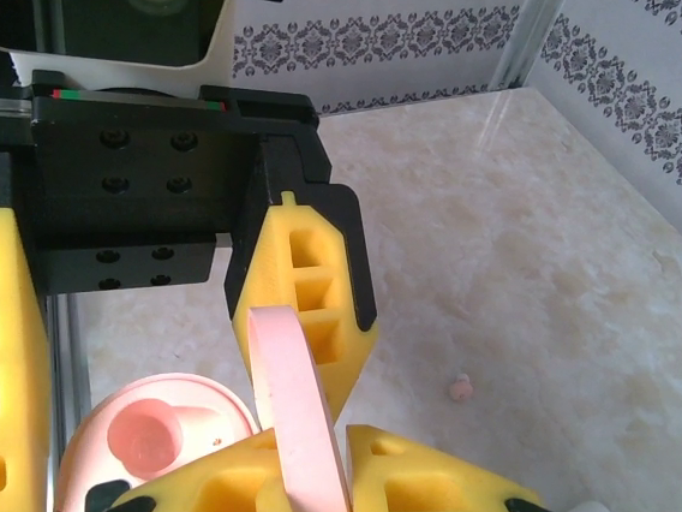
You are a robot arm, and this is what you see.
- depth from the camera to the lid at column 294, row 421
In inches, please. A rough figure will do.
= 3
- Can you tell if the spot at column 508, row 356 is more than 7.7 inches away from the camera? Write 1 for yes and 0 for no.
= 1
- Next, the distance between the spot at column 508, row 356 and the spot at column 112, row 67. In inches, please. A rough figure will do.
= 18
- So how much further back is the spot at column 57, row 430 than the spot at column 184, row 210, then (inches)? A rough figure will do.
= 10
